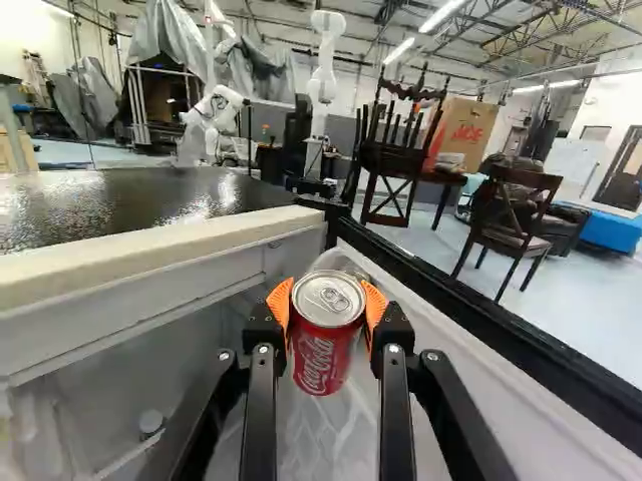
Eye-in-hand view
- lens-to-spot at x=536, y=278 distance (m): 2.17
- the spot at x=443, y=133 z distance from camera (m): 2.23
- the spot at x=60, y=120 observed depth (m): 4.88
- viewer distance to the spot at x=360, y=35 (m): 5.95
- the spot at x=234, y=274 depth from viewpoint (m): 0.41
